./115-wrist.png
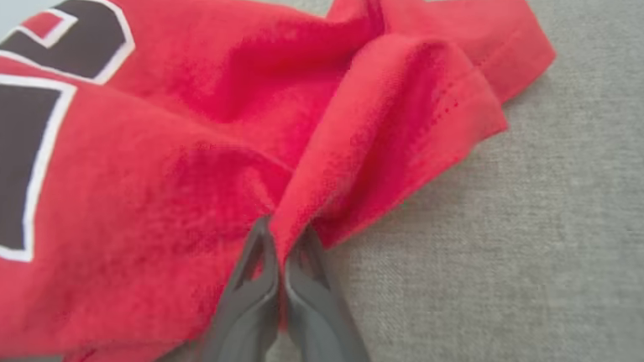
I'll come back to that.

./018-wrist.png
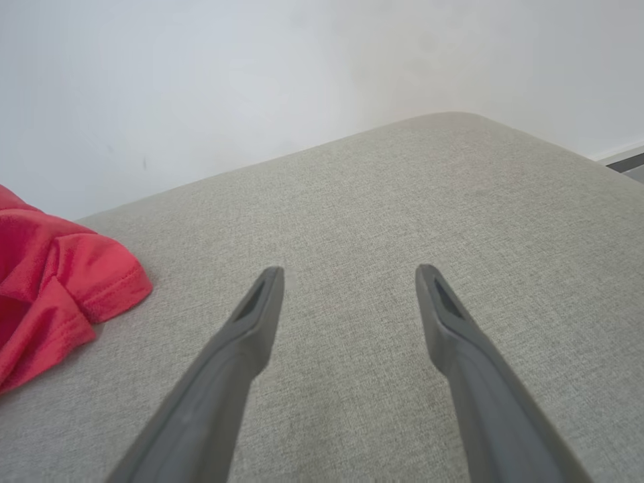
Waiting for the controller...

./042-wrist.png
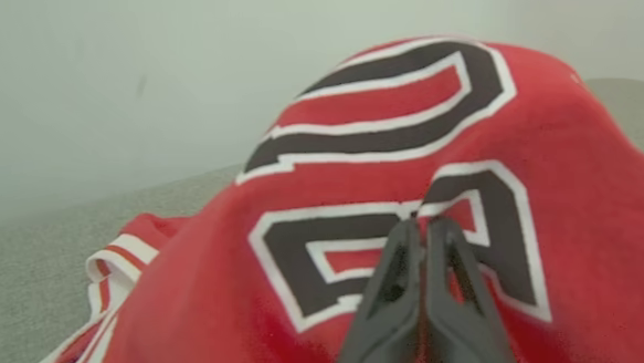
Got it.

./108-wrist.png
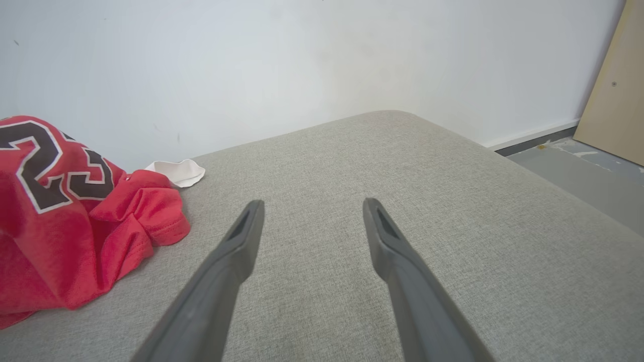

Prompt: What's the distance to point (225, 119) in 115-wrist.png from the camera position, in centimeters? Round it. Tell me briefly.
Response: The camera is 14 cm from point (225, 119) in 115-wrist.png.

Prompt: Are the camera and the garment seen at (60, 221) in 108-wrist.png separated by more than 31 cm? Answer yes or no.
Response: no

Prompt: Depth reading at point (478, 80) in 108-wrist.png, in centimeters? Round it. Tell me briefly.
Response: About 65 cm from the camera.

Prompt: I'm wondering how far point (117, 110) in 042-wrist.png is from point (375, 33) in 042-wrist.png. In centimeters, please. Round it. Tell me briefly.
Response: My estimate is 24 cm.

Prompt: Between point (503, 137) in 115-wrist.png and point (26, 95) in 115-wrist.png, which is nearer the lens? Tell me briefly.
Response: point (26, 95) in 115-wrist.png

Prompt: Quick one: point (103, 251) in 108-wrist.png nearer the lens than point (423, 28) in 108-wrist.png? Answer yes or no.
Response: yes

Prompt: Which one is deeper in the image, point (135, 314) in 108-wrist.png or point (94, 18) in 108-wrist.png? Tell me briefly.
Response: Point (94, 18) in 108-wrist.png, by depth.

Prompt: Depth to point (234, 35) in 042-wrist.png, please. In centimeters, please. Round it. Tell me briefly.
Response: Somewhere near 46 cm.

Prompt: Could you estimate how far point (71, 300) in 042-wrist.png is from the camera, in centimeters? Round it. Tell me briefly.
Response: Maybe 24 cm.

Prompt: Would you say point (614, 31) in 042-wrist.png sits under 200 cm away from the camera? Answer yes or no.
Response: yes

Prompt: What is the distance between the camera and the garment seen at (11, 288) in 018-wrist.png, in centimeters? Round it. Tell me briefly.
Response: I'd estimate 20 cm.

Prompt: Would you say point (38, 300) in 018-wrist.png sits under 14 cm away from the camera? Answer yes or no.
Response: no

